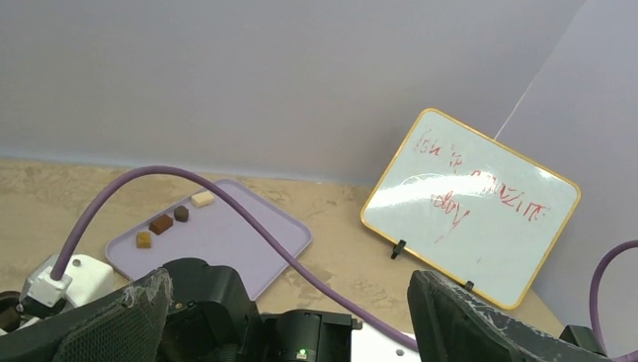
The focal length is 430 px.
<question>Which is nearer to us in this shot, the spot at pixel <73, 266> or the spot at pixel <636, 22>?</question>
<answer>The spot at pixel <73, 266>.</answer>
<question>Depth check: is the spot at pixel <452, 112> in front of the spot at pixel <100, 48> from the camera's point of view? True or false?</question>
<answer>False.</answer>
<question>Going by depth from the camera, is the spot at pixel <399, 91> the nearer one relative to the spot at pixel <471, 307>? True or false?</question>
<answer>False.</answer>
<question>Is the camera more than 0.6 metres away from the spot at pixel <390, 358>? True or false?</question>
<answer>False.</answer>
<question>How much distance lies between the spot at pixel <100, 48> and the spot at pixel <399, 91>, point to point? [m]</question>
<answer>0.56 metres.</answer>
